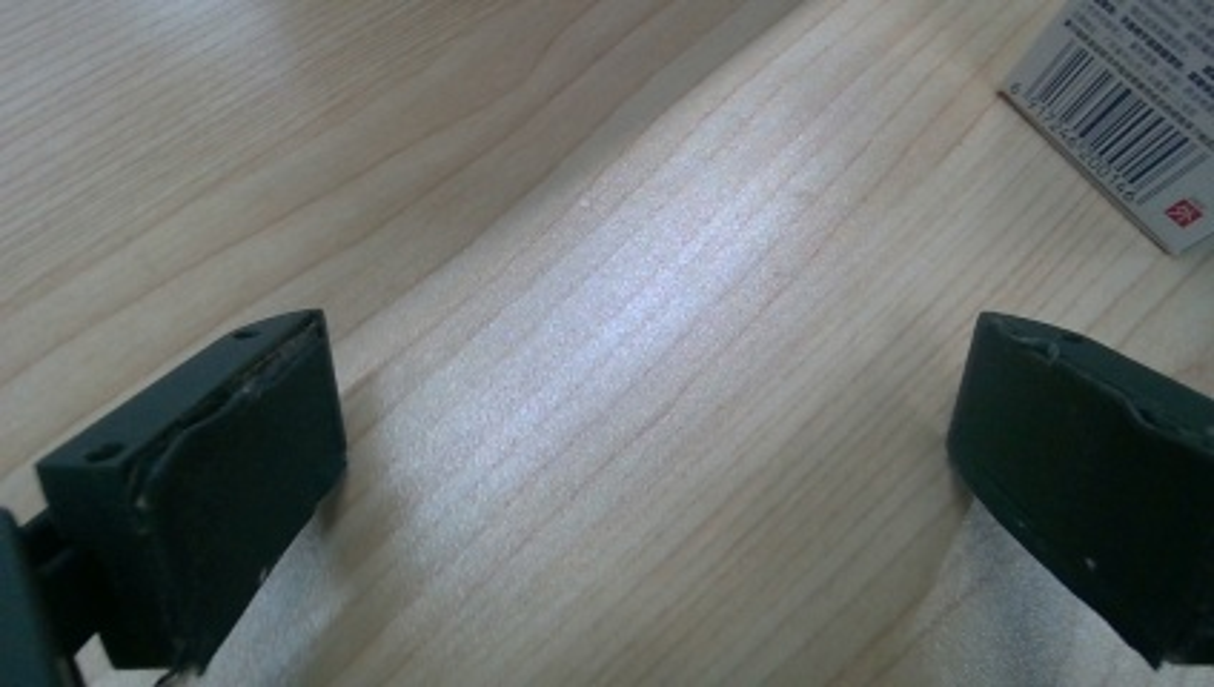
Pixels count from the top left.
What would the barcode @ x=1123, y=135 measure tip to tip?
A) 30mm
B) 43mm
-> A)
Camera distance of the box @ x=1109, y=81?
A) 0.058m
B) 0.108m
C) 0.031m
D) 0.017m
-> B)
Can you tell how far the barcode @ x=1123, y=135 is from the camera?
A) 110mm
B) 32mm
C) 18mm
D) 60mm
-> A)
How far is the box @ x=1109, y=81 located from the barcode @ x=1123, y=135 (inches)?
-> 0.4in
